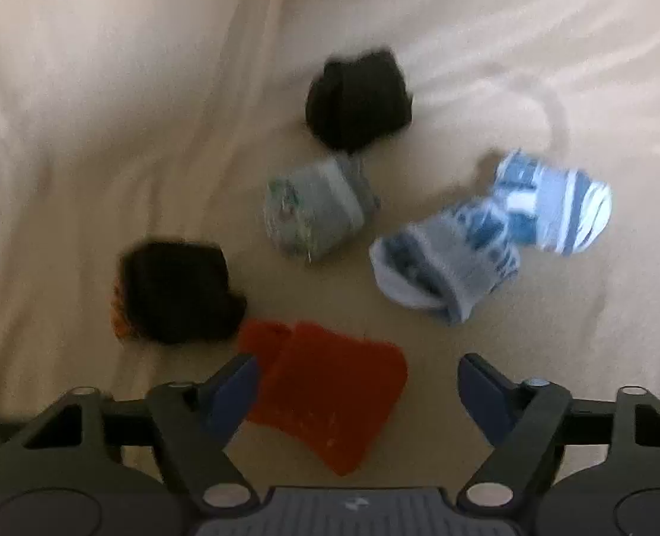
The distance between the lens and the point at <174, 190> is 31.9 cm.
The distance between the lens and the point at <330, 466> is 17.6 cm.
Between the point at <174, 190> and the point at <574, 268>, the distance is 28.5 cm.
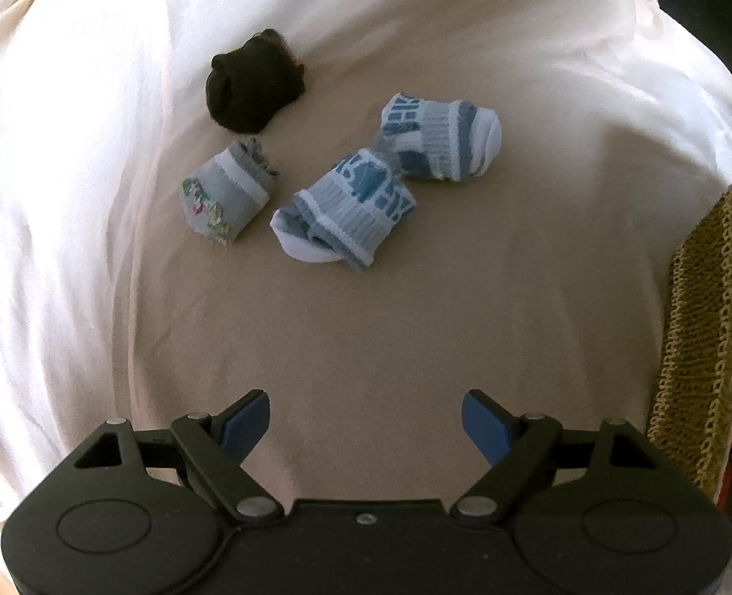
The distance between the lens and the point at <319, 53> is 26.6 cm.
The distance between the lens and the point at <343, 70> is 26.5 cm.
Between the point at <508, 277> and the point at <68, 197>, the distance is 38.9 cm.
